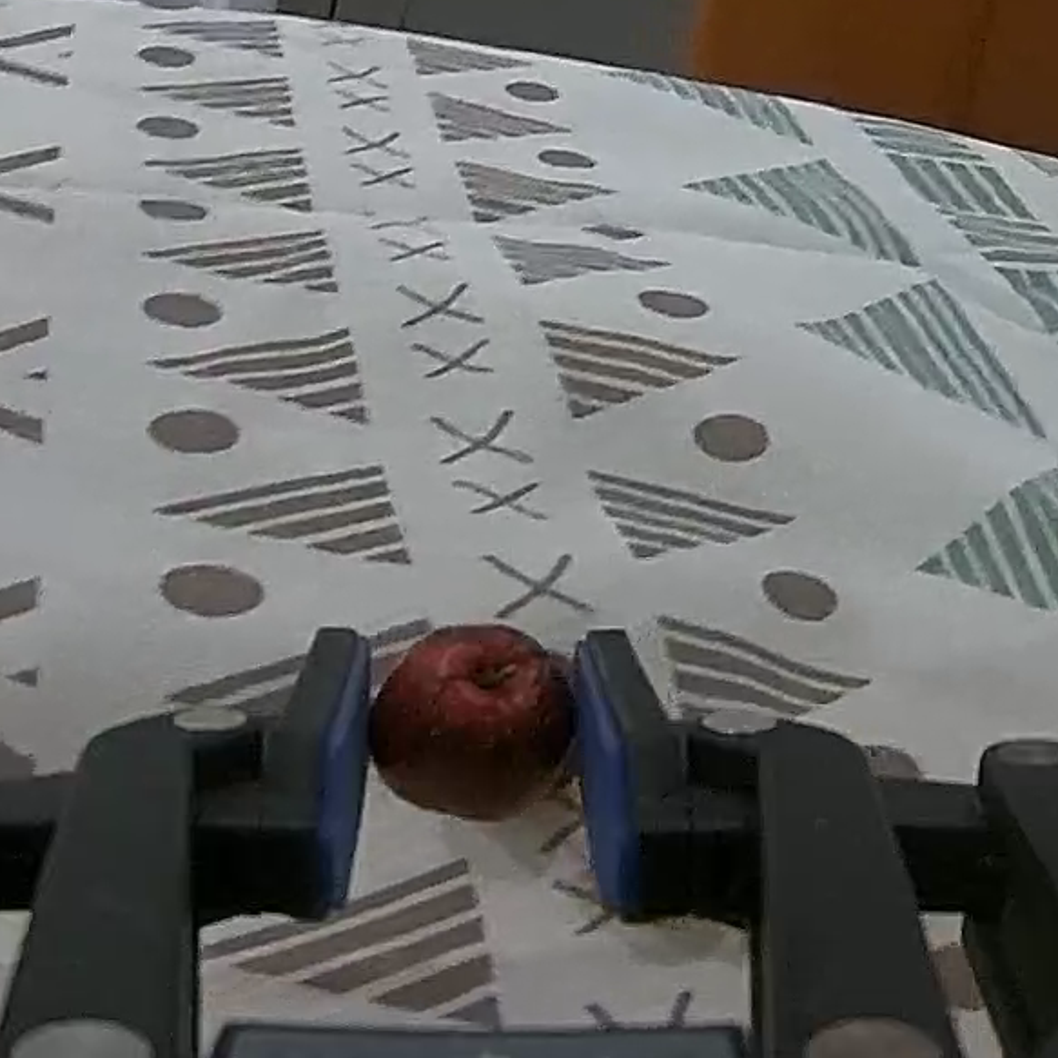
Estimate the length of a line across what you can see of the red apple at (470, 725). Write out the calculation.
Physical span: about 2.0 cm
Opposite edges: (470, 626), (470, 819)
Span in pixels = 819 - 626 = 193 px
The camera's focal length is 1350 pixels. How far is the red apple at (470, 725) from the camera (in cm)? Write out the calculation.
Depth = focal length * physical span / span in pixels = 1350 * 2.0 / 193 = 14.0 cm
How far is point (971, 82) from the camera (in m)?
0.798
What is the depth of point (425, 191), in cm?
38.7
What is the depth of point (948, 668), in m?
0.271
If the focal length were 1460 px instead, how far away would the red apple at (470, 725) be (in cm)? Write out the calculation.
Depth = focal length * physical span / span in pixels = 1460 * 2.0 / 193 = 15.1 cm
